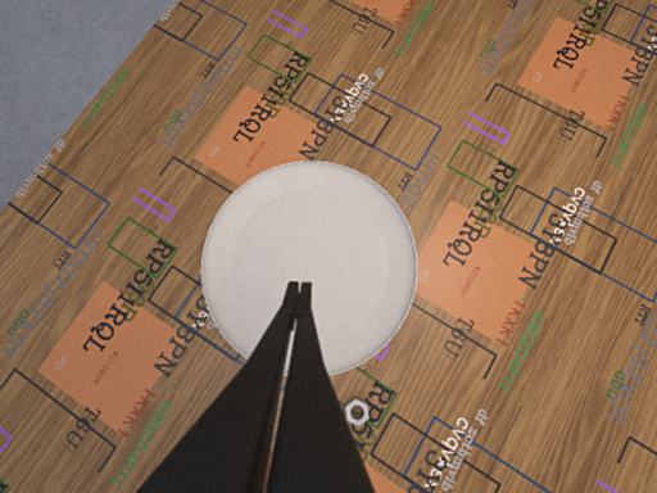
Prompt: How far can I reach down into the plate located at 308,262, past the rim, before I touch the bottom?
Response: 12 millimeters

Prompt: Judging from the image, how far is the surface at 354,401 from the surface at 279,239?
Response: 166 millimeters

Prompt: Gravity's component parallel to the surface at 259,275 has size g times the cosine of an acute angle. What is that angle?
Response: 90 degrees

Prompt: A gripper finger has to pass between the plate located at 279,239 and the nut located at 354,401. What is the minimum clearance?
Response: 27 millimeters

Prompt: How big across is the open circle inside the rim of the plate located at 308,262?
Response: 204 millimeters

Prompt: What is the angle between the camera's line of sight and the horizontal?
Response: 81 degrees

